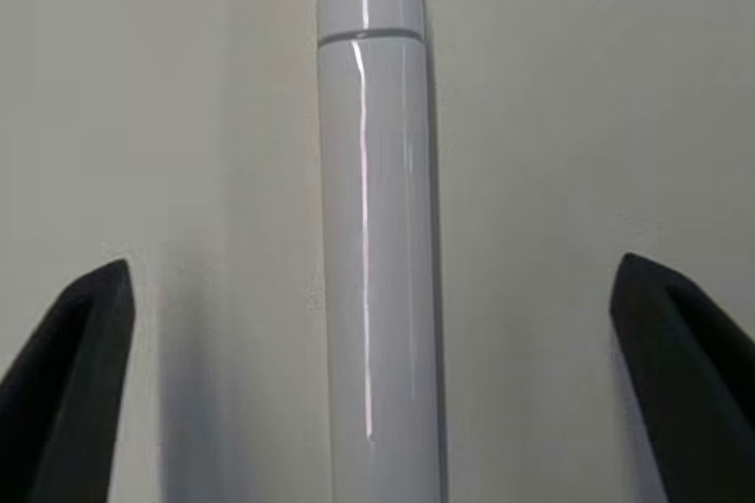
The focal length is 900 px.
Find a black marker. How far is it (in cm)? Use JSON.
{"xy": [380, 307], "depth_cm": 13.6}
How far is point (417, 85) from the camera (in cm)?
14.0
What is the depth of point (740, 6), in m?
0.136
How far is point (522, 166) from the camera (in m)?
0.142
